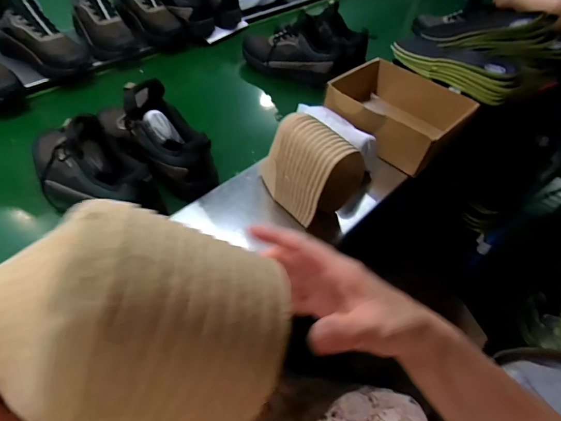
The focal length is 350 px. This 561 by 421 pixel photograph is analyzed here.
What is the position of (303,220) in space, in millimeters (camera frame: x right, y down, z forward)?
(38, 17, 615)

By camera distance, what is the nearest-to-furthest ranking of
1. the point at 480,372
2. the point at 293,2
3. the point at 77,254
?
1. the point at 77,254
2. the point at 480,372
3. the point at 293,2

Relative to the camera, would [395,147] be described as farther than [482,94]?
No

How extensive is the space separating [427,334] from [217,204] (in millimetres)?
457

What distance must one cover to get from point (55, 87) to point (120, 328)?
0.924 meters

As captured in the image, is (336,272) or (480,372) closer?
(336,272)

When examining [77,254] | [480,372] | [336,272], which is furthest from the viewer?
[480,372]

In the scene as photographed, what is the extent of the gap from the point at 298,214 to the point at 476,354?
1.184 feet

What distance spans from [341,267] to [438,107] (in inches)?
26.88

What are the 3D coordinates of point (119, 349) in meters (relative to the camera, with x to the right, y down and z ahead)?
(-0.066, 0.056, 0.140)

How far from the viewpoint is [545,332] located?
1165 mm

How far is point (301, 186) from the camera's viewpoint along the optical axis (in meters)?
0.549

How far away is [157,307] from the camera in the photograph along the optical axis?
14.6 centimetres

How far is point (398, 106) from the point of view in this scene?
89.3cm

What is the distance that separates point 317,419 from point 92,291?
2.233 feet

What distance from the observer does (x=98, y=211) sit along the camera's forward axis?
5.84 inches

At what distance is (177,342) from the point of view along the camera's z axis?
5.90 inches

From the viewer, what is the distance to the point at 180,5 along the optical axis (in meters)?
0.967

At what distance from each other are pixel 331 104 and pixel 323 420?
2.121 ft

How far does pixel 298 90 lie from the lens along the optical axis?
39.61 inches

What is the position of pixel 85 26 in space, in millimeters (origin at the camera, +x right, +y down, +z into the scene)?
(-515, -486, 863)

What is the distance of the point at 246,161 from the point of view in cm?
76.8

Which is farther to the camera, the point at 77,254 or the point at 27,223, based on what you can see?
the point at 27,223
